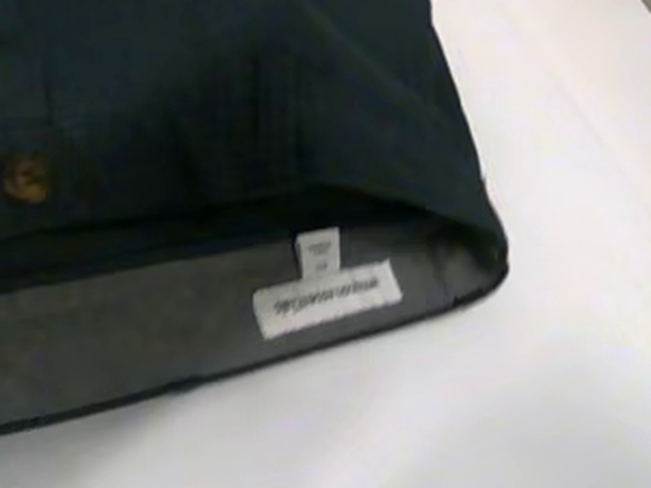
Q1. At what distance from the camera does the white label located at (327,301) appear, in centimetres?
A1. 32.5 centimetres

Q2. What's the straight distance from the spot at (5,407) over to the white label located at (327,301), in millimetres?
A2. 123 millimetres

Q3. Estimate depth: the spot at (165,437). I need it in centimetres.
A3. 27.7 centimetres

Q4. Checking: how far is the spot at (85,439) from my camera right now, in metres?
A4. 0.263 metres

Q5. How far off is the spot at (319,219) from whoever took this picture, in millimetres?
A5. 329 millimetres

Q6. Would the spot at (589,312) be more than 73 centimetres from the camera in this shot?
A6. no

